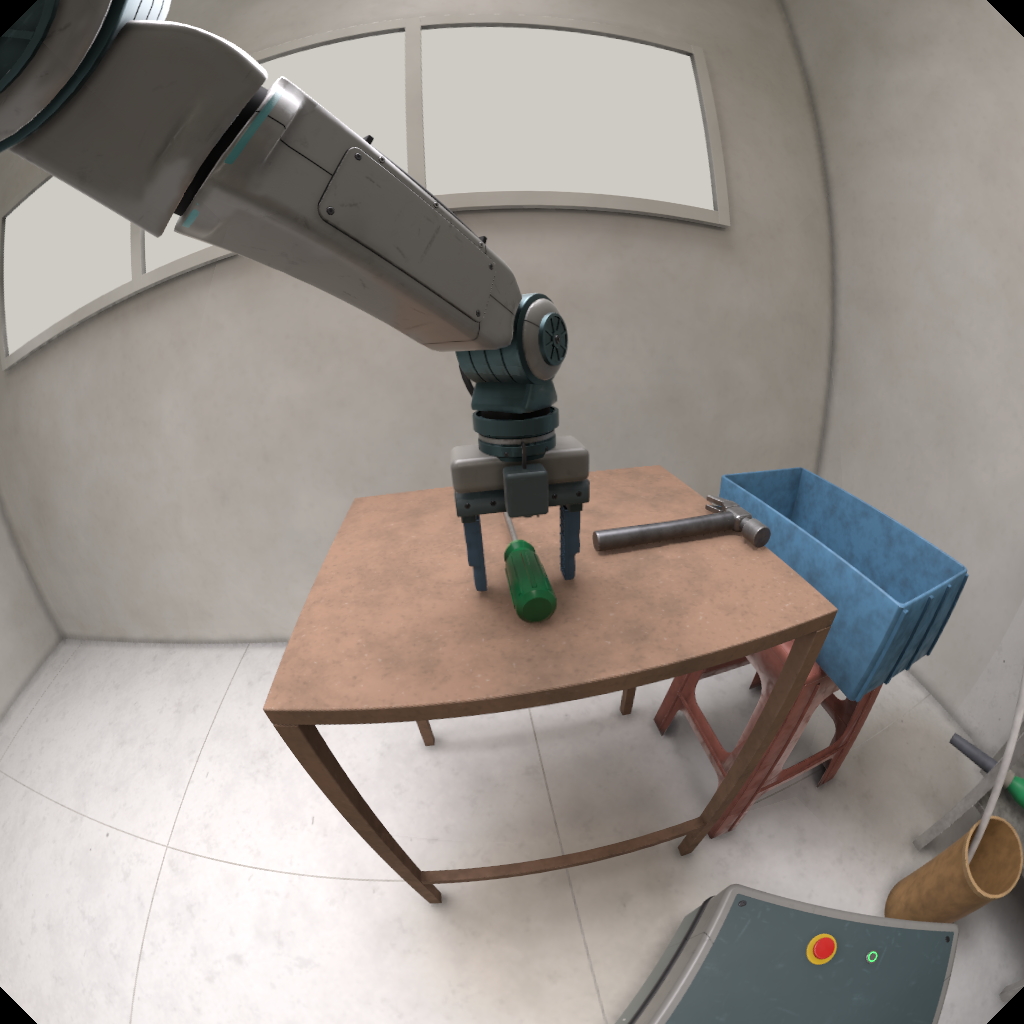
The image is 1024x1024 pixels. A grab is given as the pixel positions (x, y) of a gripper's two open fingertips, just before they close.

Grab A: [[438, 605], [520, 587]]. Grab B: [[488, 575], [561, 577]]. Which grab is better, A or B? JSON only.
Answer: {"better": "B", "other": "finger_hits_object"}

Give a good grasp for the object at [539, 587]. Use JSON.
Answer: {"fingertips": [[498, 597], [556, 587]]}

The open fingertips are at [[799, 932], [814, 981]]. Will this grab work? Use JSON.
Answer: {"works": false, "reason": "slips"}

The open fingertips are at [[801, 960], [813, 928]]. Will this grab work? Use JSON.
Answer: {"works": false, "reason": "slips"}

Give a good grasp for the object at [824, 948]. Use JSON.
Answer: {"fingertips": [[806, 943], [839, 953]]}

